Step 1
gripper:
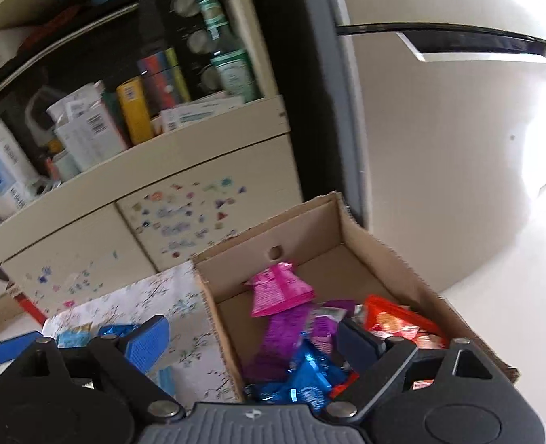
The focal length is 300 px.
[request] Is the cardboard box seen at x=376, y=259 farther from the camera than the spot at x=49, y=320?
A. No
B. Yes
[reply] A
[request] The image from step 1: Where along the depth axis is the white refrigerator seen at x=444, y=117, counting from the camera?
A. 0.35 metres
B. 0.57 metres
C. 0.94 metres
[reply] A
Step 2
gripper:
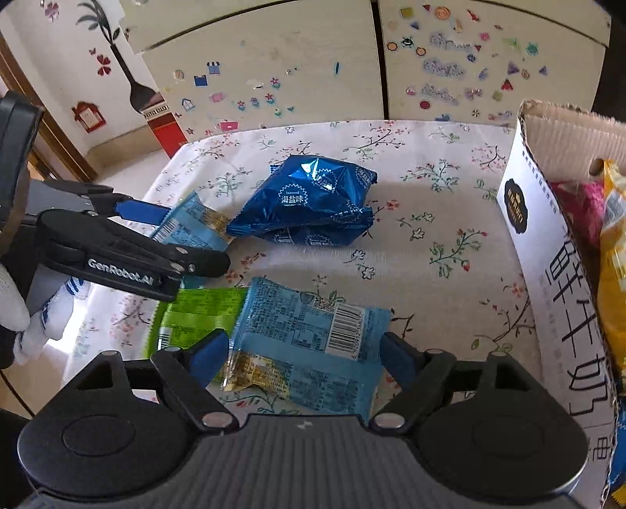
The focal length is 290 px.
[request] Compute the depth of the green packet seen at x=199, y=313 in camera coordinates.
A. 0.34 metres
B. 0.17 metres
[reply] B
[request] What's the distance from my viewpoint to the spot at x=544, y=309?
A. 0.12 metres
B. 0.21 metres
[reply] A
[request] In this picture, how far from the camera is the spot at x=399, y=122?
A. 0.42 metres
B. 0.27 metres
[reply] B
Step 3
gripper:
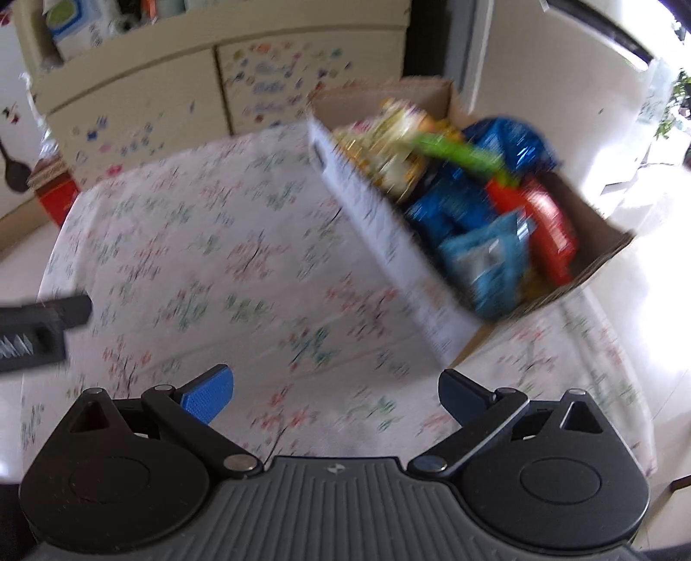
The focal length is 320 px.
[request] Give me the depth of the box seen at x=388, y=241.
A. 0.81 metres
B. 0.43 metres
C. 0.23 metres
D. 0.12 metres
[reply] C
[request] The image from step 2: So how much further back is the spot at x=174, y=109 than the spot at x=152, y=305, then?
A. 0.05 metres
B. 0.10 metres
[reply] B
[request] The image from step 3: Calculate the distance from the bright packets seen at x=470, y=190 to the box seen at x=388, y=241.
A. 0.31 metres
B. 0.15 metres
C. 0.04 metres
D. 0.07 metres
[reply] D
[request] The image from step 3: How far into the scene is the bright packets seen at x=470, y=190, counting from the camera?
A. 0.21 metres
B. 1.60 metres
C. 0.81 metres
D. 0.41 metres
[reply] A
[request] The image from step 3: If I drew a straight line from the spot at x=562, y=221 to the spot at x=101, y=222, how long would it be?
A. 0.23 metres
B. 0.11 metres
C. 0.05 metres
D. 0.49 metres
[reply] D
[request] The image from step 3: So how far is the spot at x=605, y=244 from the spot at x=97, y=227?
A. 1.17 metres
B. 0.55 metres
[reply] B
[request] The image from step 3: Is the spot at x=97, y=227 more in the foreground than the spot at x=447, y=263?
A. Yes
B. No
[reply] B
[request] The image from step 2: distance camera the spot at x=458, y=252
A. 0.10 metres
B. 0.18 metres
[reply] B
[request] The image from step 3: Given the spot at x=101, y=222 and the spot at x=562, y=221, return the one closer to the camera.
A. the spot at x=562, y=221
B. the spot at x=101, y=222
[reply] A
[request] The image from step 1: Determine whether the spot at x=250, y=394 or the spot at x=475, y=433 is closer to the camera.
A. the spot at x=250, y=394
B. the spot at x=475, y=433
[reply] B
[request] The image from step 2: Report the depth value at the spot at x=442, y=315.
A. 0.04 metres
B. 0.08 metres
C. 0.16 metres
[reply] C
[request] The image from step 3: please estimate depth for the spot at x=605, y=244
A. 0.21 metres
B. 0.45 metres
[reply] A
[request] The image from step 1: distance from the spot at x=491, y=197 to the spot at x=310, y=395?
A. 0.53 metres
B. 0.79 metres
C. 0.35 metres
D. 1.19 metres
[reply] A
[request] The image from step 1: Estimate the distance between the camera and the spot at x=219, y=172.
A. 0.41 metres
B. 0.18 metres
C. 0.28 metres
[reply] A
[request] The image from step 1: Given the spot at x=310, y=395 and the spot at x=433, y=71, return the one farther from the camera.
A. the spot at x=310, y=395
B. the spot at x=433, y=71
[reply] B
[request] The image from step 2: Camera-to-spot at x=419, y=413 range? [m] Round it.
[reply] 0.06 metres.
